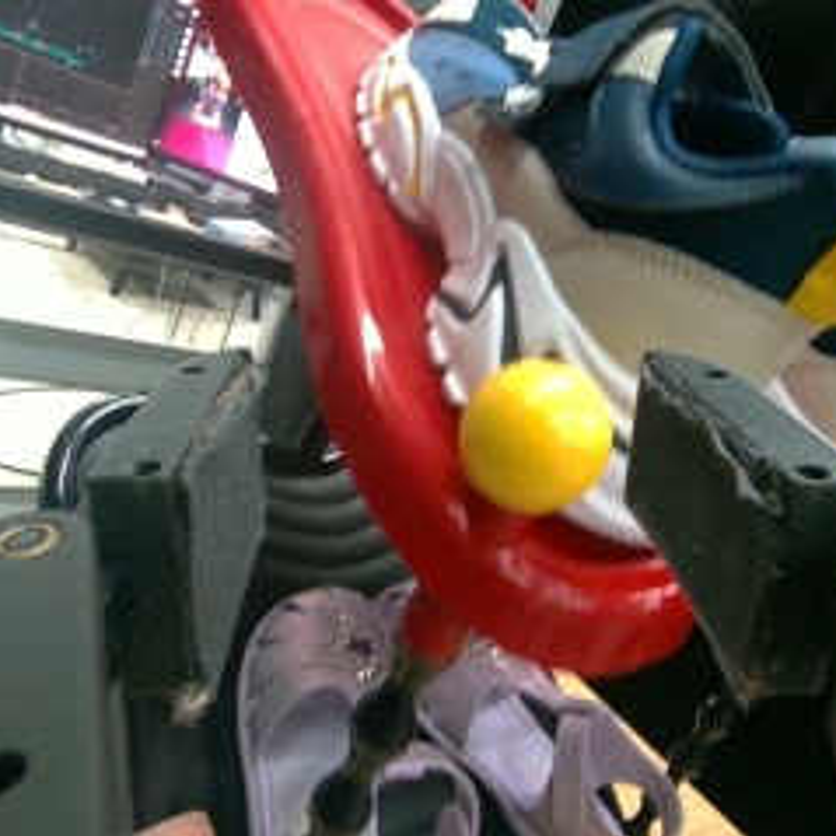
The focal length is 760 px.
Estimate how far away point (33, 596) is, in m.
0.064
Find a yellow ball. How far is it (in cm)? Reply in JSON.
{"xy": [536, 431], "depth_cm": 15.1}
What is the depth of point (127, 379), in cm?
187.3
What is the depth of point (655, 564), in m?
0.183
